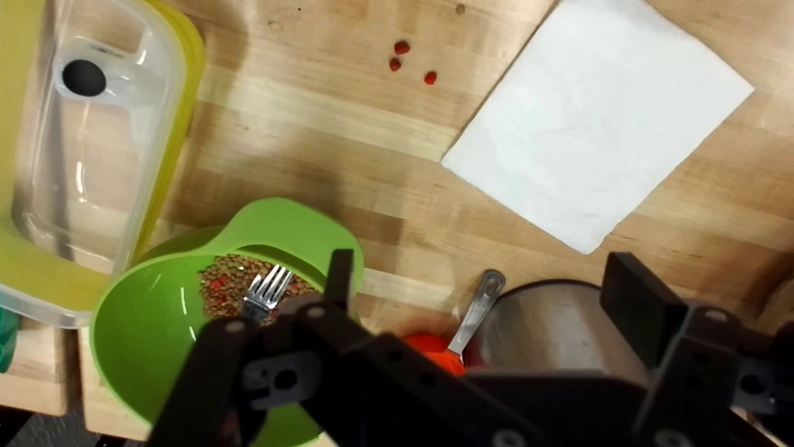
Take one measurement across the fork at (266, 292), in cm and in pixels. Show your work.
Actual span ≈ 2.6 cm
Opposite edges: (251, 284), (279, 300)
Span in the image = sqrt((279 - 251)^2 + (300 - 284)^2) = 32 px
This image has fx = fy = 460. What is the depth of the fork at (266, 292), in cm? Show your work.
Depth = focal length * actual span / span in the image = 460 * 2.6 / 32 = 37.4 cm
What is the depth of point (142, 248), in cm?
33.8
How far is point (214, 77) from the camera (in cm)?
31.2
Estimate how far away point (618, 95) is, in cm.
30.8
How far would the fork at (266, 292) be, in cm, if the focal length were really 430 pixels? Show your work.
Depth = focal length * actual span / span in the image = 430 * 2.6 / 32 = 34.9 cm
